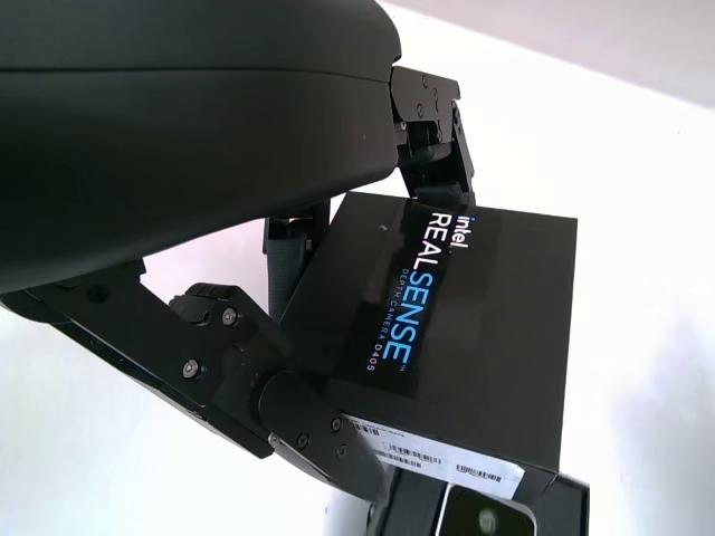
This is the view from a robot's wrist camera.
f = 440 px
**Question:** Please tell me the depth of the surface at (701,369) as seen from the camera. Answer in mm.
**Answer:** Depth: 304 millimetres.

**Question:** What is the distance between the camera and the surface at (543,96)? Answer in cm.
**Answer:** It's about 46.6 centimetres away.

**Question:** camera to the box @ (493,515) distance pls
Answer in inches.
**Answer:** The depth is 8.1 inches.

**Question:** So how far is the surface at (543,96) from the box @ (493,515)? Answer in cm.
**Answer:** My estimate is 41.9 centimetres.

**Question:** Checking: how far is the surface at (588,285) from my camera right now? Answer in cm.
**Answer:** Roughly 33.4 centimetres.

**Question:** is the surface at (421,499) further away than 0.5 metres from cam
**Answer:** No

